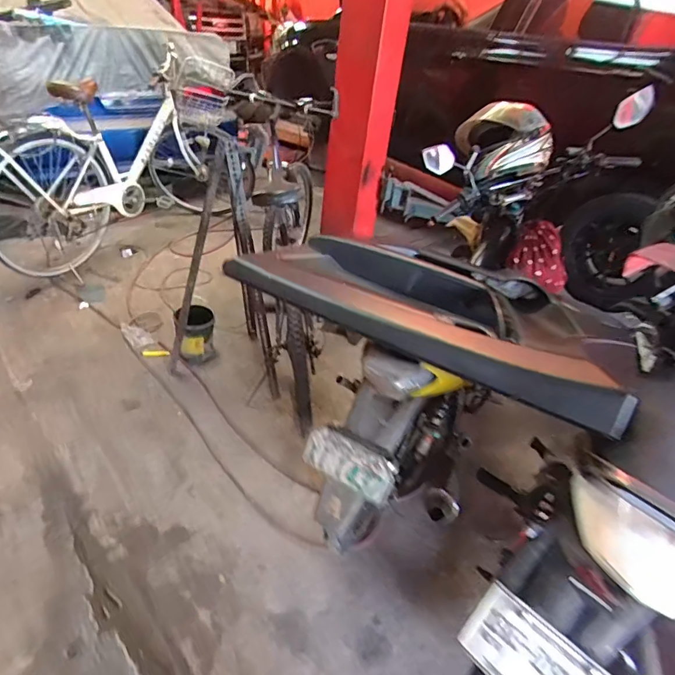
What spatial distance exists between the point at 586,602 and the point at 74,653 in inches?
50.06

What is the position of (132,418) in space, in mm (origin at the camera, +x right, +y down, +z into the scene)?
(-818, 325, 1864)

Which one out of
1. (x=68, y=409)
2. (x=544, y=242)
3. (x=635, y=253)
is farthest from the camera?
(x=68, y=409)

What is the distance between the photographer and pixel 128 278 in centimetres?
262.0

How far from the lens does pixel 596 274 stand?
7.955ft

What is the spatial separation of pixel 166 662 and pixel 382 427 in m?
0.874

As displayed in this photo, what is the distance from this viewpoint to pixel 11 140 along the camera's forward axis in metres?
1.943

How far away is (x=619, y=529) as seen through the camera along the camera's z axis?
2.101 feet

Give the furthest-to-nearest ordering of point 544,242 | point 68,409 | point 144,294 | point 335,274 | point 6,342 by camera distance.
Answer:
point 144,294
point 6,342
point 68,409
point 544,242
point 335,274

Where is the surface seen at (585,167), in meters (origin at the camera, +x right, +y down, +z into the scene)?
(0.818, -0.559, 1.536)

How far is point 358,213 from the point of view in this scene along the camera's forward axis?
2.572 meters

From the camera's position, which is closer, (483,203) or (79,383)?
(483,203)

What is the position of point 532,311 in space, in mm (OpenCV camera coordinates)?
(547, -74, 1310)

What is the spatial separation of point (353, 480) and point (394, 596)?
2.228 ft

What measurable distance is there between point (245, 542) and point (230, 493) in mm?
189

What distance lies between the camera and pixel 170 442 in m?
1.786

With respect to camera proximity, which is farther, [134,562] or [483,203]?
[483,203]

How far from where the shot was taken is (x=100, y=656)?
123.6cm

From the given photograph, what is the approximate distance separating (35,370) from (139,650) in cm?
125.6

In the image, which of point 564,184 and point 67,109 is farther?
point 67,109

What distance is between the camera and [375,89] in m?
2.203

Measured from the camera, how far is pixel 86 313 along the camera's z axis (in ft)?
7.536

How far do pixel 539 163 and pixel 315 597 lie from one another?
1.538 m
